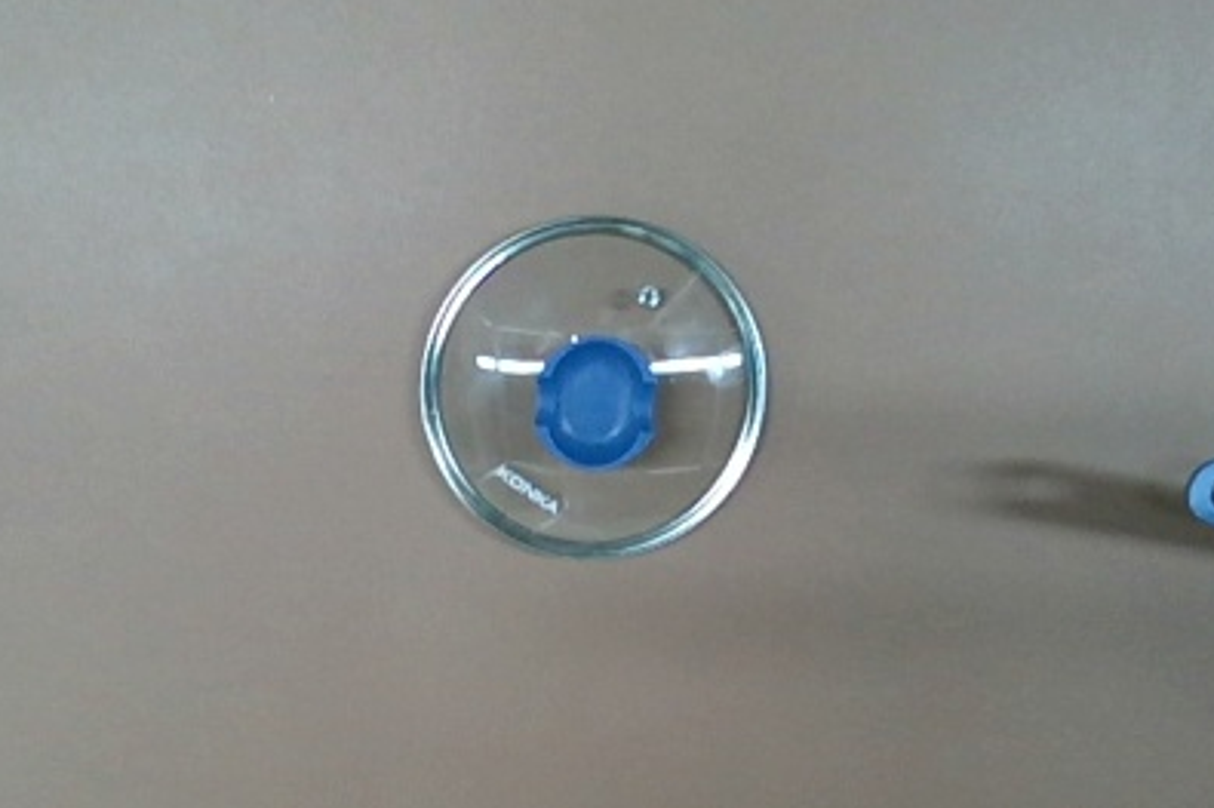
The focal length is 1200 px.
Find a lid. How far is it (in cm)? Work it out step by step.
Pixel: (597, 379)
Endpoints: (422, 387), (766, 387)
Apparent size = 766 − 422 = 344 px
True size ≈ 17.2 cm
Depth = focal length × true size ÷ apparent size = 1200 × 17.2 ÷ 344 = 60.0 cm
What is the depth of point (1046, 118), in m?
0.56
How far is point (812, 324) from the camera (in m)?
0.59
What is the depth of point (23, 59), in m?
0.57
